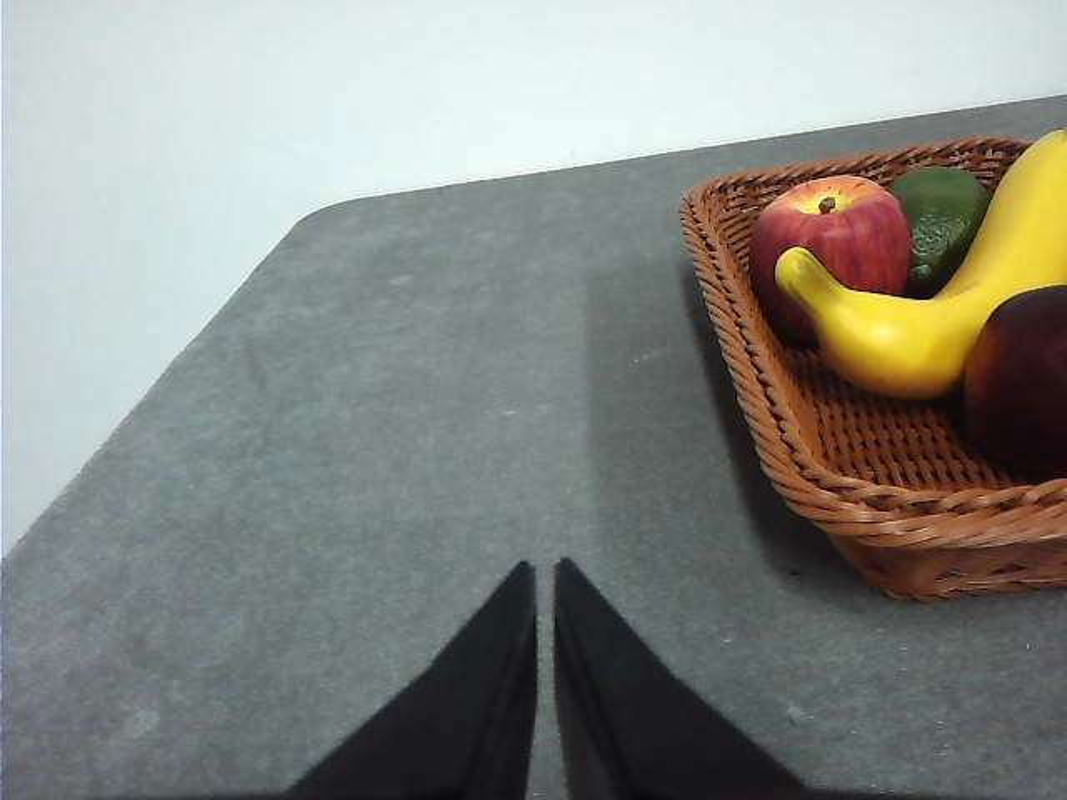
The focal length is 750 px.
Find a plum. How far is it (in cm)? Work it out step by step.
Position in the image: (1021, 380)
Endpoints: (1015, 299), (1015, 469)
Apparent size = 469 - 299 = 170 px
True size ~ 5.8 cm
Depth = focal length * true size / apparent size = 750 * 5.8 / 170 = 25.6 cm
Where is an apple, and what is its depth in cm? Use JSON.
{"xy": [832, 249], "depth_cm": 31.9}
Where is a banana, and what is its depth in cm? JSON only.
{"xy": [934, 300], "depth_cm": 29.7}
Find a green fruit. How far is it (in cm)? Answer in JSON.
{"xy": [937, 219], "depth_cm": 35.0}
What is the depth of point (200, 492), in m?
0.36
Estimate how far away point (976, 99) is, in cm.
67.9
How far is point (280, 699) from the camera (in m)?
0.25
